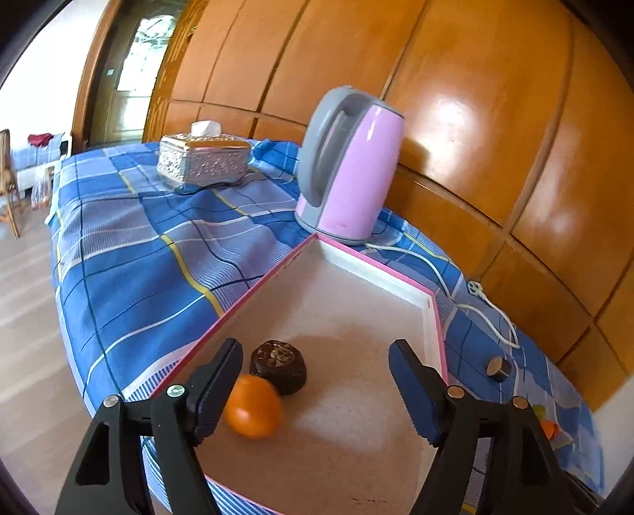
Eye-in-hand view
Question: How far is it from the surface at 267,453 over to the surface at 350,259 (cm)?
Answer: 26.0 cm

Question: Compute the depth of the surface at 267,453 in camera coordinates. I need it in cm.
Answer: 12.0 cm

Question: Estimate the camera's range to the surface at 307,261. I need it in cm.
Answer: 30.5 cm

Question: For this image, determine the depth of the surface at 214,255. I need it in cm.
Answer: 26.6 cm

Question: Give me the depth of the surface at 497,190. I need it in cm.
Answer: 39.0 cm

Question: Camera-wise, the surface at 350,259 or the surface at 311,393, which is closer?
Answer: the surface at 311,393

